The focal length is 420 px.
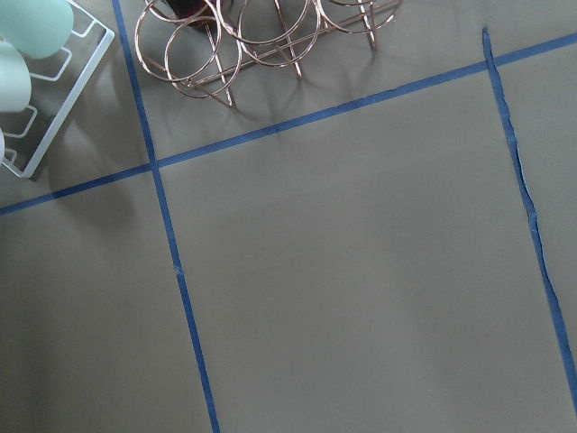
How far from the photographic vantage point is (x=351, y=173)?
47.0 centimetres

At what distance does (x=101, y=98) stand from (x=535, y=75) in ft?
1.66

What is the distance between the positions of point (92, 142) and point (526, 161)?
20.13 inches

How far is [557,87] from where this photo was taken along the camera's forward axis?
0.42 meters

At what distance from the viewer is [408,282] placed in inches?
18.09

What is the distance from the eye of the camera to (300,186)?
1.585 ft

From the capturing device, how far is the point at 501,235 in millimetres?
438

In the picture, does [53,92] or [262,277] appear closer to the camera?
[262,277]

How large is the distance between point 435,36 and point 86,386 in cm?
60.2

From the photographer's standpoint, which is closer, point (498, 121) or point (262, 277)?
point (498, 121)

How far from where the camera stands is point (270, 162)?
0.49 metres

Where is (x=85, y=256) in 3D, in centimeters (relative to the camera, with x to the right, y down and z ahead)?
(-26.6, 4.9, 54.7)

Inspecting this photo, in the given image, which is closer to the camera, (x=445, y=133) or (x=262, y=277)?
(x=445, y=133)

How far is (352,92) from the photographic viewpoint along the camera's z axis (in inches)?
18.44

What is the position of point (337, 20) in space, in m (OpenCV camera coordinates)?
(0.054, -0.222, 0.469)

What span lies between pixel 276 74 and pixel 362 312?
0.29m

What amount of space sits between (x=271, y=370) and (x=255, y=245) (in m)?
0.15

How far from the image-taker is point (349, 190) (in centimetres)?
47.1

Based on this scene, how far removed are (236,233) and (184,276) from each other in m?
0.09

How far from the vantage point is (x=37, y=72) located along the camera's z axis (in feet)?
1.78

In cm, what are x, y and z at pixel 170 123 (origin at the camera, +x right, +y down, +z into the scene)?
(-14.5, -11.8, 51.7)
